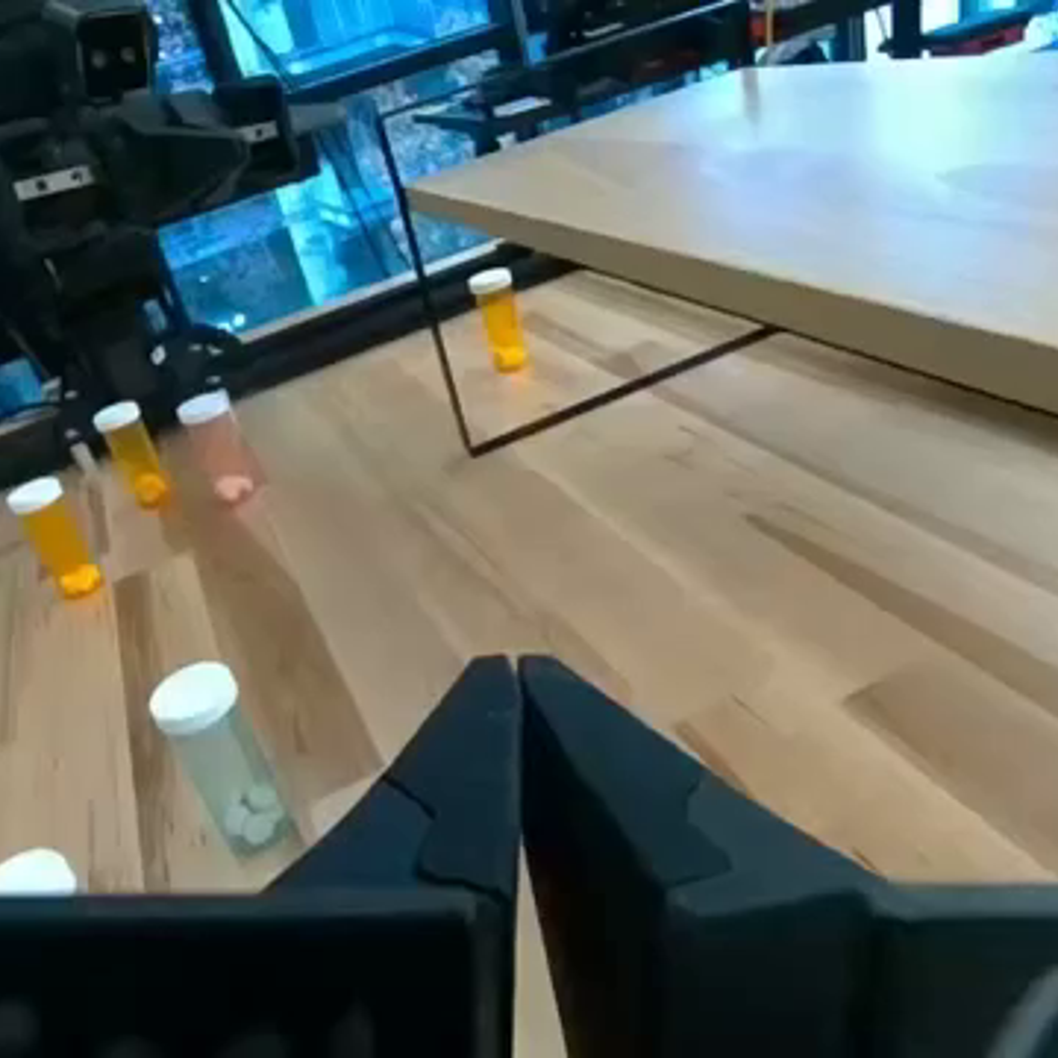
would the medicine bottles be more than 5 centimetres across
(yes/no)
no
i need the depth for the medicine bottles
(Unit: centimetres)
28.7 centimetres
